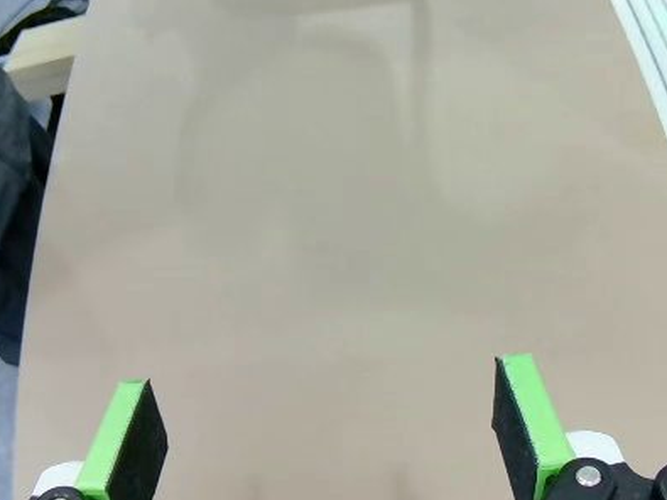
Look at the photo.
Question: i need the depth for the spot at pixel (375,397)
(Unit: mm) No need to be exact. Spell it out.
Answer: four hundred fifty-two millimetres

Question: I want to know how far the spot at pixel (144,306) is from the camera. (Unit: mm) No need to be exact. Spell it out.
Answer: four hundred ninety-nine millimetres

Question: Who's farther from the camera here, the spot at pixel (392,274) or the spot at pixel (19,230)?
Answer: the spot at pixel (19,230)

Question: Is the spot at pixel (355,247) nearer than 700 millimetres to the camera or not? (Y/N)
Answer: Y

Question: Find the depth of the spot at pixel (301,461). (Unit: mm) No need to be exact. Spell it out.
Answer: four hundred thirty-eight millimetres

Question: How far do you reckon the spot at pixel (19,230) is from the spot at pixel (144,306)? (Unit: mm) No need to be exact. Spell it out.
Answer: two hundred eighty-eight millimetres

